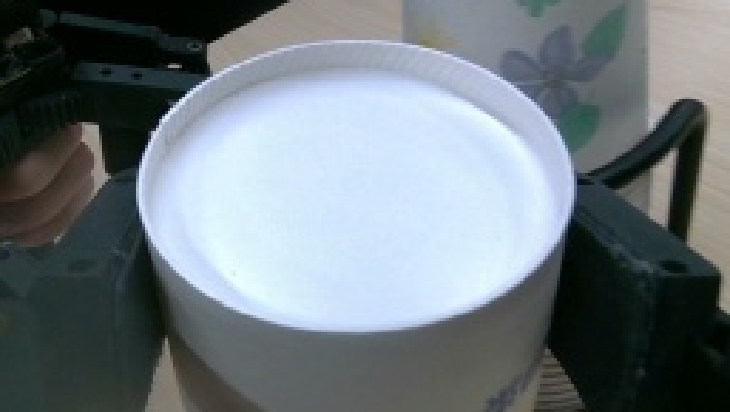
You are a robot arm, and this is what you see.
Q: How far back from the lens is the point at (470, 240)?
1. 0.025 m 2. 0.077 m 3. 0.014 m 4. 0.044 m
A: 2
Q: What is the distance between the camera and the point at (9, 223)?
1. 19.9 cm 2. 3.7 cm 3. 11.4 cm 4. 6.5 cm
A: 1
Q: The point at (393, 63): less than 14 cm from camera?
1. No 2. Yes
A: 2
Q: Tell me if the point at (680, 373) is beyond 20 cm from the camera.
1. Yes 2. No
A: 2
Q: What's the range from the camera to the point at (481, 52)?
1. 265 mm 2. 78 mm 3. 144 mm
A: 3
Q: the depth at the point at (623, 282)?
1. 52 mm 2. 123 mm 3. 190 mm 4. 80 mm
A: 4
